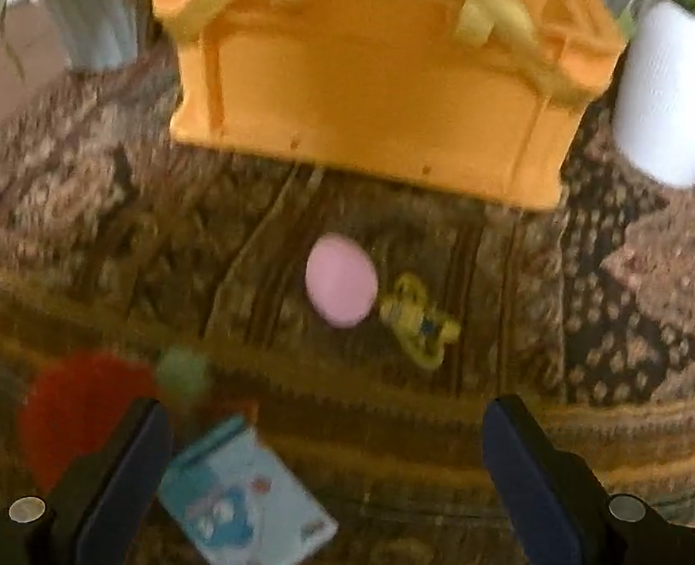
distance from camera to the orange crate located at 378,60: 297 millimetres.
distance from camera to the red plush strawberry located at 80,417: 185 millimetres.
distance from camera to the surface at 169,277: 301 millimetres.
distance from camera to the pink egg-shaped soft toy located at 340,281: 278 millimetres.
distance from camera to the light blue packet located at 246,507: 201 millimetres.
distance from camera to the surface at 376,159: 357 millimetres.
